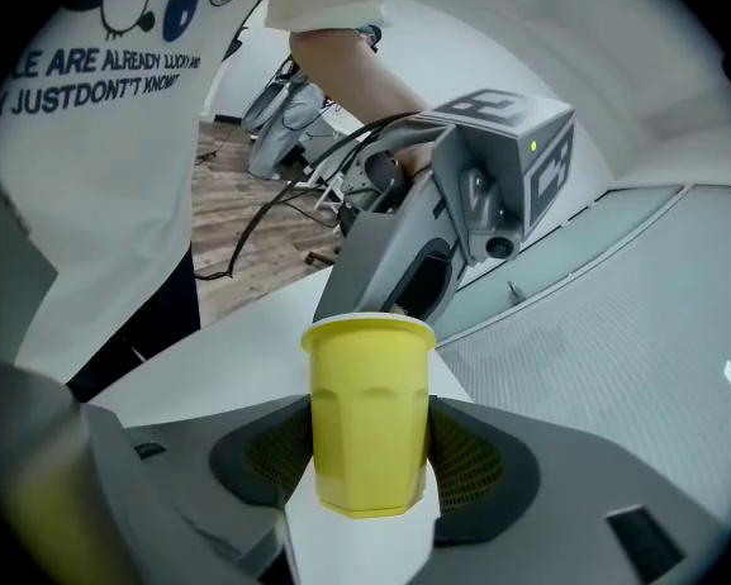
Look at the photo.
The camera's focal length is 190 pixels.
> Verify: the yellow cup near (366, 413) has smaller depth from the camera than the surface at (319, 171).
Yes
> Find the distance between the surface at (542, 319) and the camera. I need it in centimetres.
63.5 centimetres
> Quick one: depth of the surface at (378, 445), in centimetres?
5.9 centimetres
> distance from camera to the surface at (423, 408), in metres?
0.074 metres
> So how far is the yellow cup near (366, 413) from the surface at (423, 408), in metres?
0.028 metres
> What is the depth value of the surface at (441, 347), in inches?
43.1 inches
